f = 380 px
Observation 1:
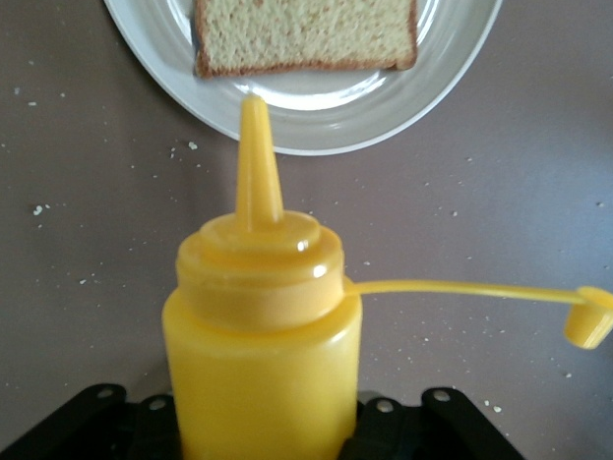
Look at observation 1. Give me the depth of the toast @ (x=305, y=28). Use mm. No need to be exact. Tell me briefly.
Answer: About 189 millimeters.
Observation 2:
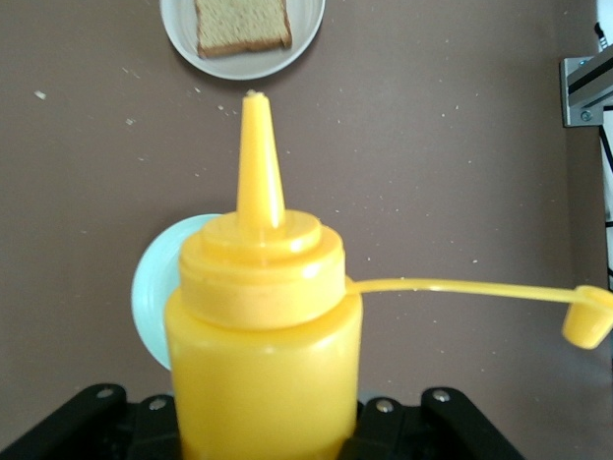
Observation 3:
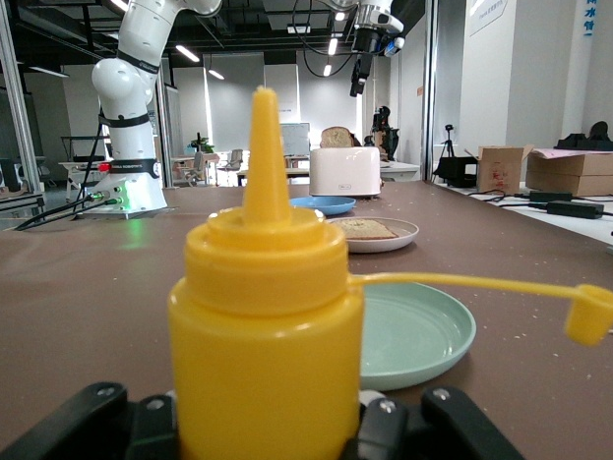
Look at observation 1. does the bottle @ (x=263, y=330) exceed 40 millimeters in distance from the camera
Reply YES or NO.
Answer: YES
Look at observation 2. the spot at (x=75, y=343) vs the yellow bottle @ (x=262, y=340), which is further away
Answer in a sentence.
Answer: The farther one is the spot at (x=75, y=343).
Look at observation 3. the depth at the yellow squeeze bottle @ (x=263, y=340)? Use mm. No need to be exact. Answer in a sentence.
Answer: That's 76 millimeters.
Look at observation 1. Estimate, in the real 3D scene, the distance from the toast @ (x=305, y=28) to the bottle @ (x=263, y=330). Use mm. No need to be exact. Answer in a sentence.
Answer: It comes to 163 millimeters.
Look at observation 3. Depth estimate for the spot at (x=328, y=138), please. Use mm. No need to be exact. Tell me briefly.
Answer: Approximately 1245 millimeters.
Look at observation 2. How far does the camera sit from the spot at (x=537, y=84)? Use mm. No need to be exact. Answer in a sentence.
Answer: I'd say 450 millimeters.
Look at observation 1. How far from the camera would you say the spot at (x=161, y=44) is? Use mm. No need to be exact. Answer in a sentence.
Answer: I'd estimate 182 millimeters.
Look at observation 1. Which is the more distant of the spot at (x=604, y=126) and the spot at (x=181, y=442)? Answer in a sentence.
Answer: The spot at (x=604, y=126) is deeper.
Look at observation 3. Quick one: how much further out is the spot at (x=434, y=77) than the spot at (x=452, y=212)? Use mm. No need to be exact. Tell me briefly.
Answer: Close to 629 millimeters.
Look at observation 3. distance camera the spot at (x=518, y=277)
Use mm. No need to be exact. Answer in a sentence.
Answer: It's roughly 489 millimeters from the lens.
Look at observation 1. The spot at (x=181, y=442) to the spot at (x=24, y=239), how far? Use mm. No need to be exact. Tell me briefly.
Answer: Estimated: 194 millimeters.
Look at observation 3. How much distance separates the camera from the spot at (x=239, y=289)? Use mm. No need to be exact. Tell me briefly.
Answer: 77 millimeters from the camera.
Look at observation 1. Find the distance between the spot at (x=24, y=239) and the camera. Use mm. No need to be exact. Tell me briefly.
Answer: Approximately 223 millimeters.
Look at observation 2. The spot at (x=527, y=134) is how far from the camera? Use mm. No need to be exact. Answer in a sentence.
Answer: I'd estimate 449 millimeters.
